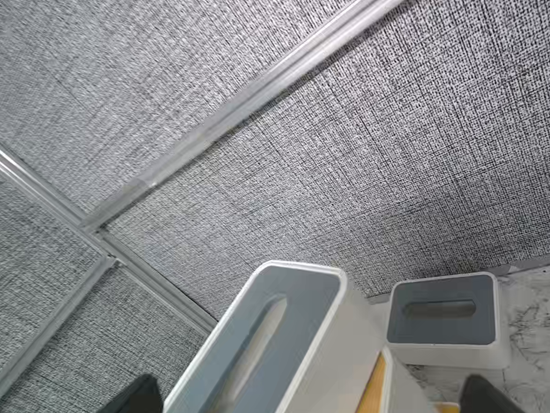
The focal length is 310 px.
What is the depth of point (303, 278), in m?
0.26
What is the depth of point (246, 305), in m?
0.29
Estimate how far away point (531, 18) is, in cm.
36.2
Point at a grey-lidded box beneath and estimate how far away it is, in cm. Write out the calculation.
Location: (442, 311)
Edges: (390, 309), (494, 309)
Size in the image = 494 - 390 = 104 px
Real size: about 16.9 cm
Depth = focal length * real size / size in the image = 310 * 16.9 / 104 = 50.4 cm
